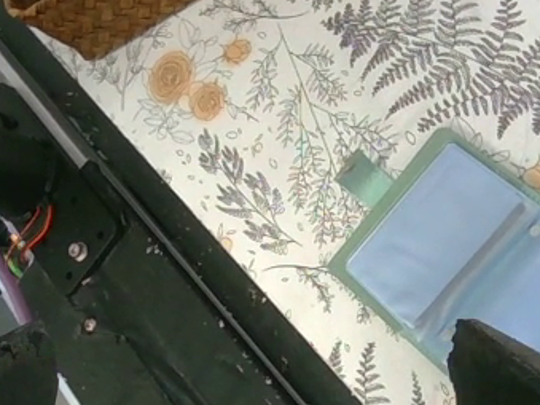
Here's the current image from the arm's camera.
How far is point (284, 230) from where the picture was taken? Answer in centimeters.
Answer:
43.0 cm
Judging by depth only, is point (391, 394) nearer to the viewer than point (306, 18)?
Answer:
yes
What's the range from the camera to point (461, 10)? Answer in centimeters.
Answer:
40.7 cm
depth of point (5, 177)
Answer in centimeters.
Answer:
47.9 cm
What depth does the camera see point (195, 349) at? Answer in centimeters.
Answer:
44.1 cm
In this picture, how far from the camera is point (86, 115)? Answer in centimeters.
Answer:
55.7 cm
